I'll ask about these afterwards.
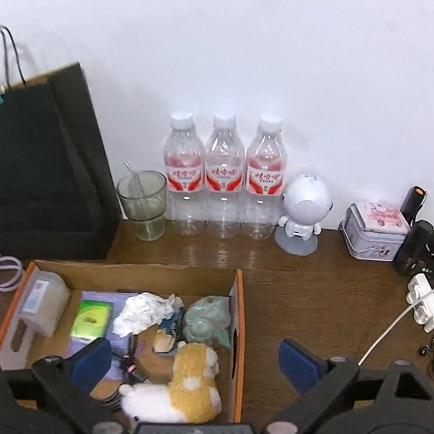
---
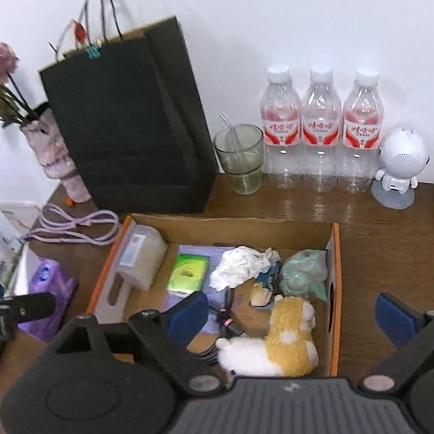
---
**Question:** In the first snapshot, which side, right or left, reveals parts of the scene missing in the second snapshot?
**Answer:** right

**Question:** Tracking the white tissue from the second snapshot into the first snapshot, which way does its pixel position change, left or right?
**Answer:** left

